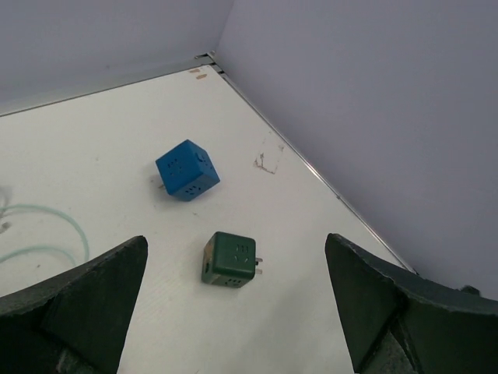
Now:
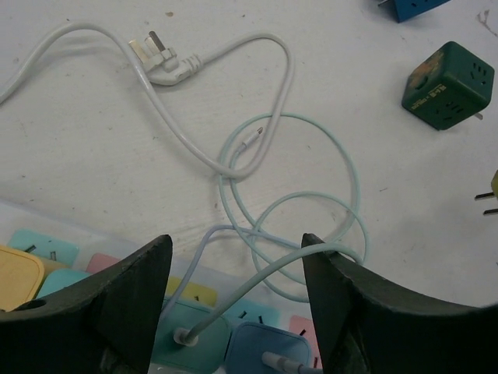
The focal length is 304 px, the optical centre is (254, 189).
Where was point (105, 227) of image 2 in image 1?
out of view
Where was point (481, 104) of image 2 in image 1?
[250, 276]
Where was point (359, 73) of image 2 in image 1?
[160, 268]
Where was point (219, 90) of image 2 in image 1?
hidden
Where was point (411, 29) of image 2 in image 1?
[200, 201]
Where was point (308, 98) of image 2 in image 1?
hidden
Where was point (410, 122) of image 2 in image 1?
[212, 292]
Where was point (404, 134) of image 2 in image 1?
[208, 306]
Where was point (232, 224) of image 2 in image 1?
out of view
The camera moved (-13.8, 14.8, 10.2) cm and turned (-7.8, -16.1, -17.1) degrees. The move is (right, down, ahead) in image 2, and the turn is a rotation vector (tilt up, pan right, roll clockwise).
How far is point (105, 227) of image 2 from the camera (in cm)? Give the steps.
In image 1: out of view, so can't triangulate
Depth by eye ≈ 20.4 cm
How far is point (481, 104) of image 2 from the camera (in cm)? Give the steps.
In image 1: (250, 276)
Lens distortion: small
Without the rotation = (250, 276) rotated by (7.8, 16.1, 17.1) degrees = (315, 242)
Disparity in x = 315 − 481 = -166 px
Pixels from centre = 315 − 254 = 61 px
Depth = (focal length × move right − pixels from centre × move ahead) / disparity = (304 × (-13.8) − 61 × 10.2) / (-166) = (-4195.2 − 622.2) / (-166) = -4817.4 / (-166) = 29.0 cm
